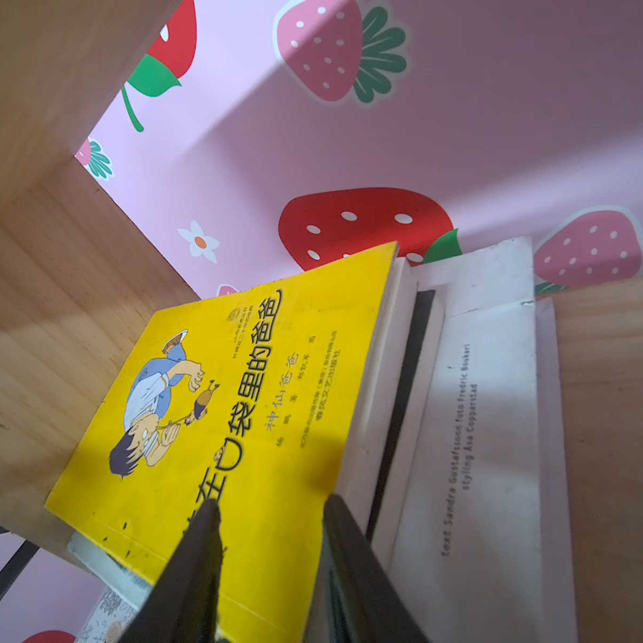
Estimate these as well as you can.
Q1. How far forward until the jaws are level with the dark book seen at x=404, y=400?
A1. Around 42 millimeters

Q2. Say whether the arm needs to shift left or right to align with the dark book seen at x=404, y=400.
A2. Right

